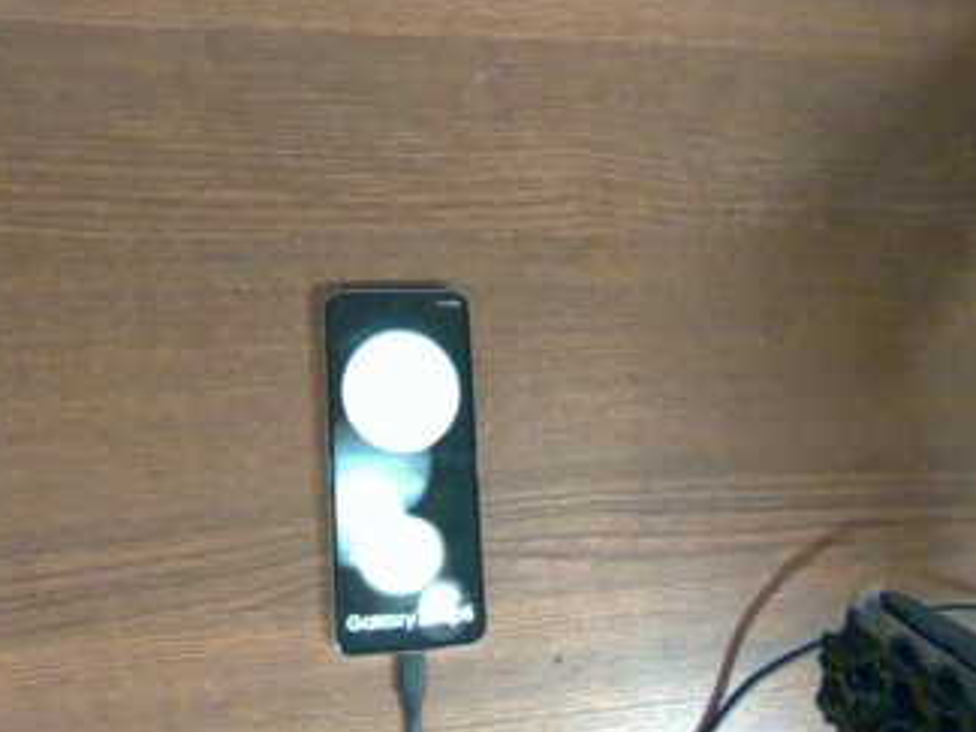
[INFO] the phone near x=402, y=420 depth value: 460mm
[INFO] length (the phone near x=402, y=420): 165mm
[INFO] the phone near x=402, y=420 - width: 69mm
